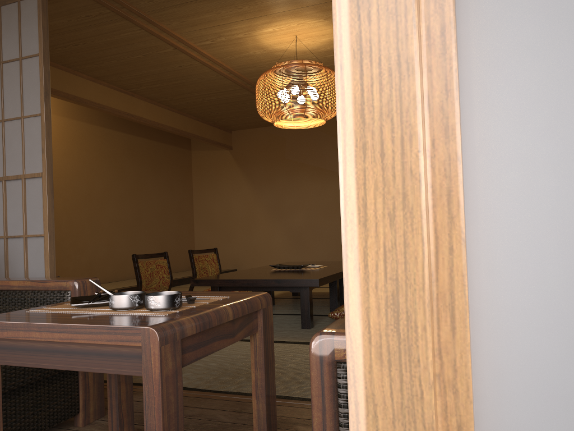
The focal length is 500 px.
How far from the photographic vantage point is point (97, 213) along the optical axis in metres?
6.72

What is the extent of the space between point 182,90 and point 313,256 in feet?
11.2

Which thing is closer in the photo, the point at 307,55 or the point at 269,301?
the point at 269,301

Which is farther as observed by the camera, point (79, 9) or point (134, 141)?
point (134, 141)

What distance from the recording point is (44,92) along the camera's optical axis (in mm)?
2401

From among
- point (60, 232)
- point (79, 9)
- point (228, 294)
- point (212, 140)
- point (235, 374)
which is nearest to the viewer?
point (228, 294)

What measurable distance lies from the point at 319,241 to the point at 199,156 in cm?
271

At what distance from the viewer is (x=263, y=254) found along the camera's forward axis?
8.47 meters

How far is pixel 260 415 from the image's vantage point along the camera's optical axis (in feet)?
4.45

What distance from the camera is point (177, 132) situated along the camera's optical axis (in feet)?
23.3

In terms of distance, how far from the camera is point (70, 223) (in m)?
6.27

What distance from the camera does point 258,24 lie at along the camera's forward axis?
434cm

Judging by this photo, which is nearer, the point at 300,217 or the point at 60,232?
the point at 60,232

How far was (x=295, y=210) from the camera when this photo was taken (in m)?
8.26

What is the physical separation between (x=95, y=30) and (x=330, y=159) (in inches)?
175

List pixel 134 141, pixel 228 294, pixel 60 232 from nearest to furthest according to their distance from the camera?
1. pixel 228 294
2. pixel 60 232
3. pixel 134 141

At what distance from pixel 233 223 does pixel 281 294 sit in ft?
11.2

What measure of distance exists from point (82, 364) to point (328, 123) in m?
7.38

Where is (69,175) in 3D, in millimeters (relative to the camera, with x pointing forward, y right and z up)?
(6284, -2746, 632)

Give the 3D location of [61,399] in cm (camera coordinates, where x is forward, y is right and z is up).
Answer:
(171, -77, -60)

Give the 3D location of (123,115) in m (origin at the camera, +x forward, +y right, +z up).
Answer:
(6.02, -1.99, 1.33)

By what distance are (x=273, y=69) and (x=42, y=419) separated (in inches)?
134

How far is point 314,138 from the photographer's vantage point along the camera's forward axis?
8145 millimetres
